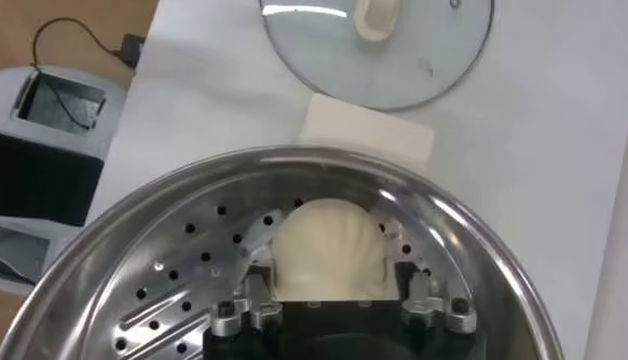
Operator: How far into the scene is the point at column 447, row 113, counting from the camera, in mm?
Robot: Approx. 419 mm
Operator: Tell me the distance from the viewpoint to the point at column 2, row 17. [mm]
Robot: Approx. 1107 mm
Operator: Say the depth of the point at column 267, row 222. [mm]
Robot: Approx. 263 mm
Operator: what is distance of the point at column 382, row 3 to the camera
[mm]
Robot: Approx. 377 mm
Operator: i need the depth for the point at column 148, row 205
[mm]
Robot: Approx. 240 mm
